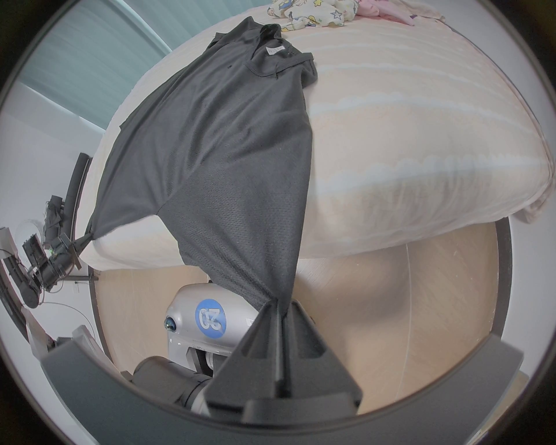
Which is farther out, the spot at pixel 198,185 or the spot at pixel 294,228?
The spot at pixel 198,185.
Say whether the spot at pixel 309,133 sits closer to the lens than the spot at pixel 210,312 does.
Yep.
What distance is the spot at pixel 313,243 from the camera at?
14.9 centimetres.
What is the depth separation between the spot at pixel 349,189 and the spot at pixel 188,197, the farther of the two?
3.6 centimetres.
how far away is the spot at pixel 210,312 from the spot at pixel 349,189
36.0 centimetres.
